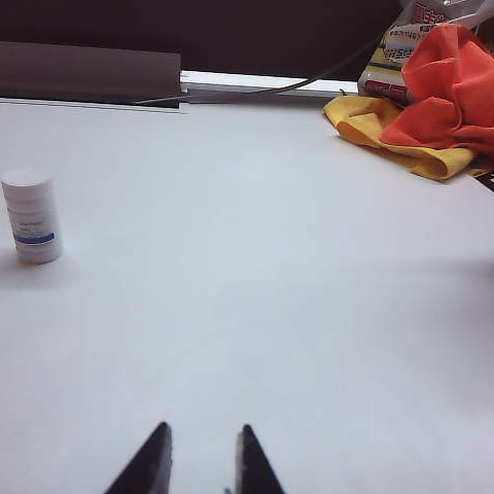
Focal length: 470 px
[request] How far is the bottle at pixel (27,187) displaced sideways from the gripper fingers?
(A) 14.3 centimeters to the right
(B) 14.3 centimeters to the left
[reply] B
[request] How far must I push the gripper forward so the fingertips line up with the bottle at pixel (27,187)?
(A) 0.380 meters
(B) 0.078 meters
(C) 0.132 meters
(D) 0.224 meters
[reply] D
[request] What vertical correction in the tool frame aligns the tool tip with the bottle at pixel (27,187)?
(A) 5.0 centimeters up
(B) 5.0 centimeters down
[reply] B
